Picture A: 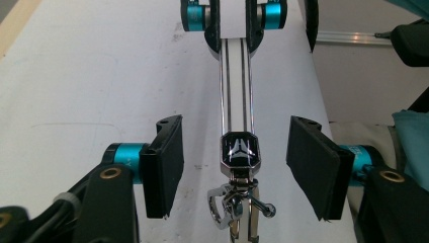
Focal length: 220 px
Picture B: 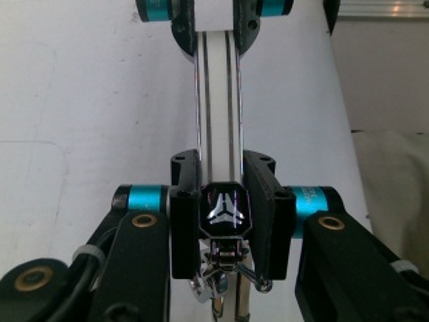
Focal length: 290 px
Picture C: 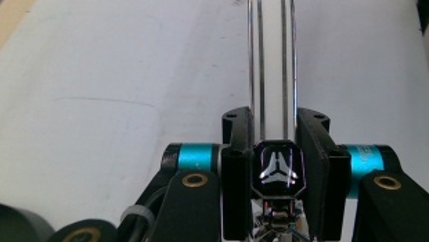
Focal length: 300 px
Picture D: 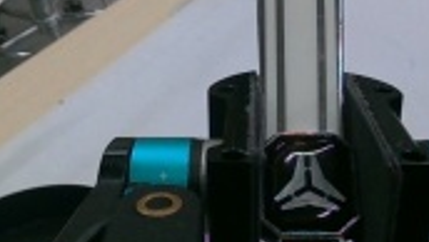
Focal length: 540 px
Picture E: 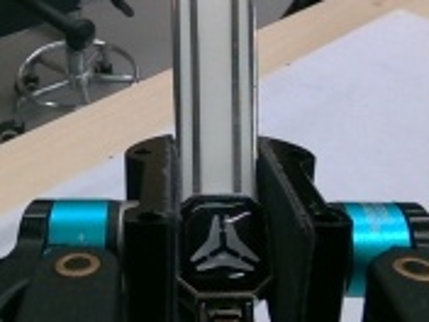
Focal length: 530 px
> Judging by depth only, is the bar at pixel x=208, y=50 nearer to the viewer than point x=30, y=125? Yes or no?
yes
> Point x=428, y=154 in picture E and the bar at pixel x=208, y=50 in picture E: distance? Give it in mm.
360 mm
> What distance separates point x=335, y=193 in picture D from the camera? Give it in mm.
85 mm
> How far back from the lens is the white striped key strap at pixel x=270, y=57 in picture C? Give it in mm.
91 mm
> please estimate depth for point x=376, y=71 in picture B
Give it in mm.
1005 mm
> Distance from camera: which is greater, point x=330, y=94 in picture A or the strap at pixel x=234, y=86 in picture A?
point x=330, y=94 in picture A
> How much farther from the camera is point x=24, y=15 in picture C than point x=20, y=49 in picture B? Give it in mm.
110 mm
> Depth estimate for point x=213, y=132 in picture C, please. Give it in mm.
296 mm
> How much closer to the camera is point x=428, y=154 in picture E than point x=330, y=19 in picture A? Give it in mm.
768 mm
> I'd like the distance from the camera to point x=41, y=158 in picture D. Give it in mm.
375 mm
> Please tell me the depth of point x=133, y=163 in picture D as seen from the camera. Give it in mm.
79 mm
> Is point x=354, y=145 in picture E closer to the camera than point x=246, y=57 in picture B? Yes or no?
no
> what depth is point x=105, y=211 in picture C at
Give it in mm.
277 mm
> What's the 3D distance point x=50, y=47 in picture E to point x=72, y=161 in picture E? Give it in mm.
1148 mm
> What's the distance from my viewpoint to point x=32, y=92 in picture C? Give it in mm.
360 mm
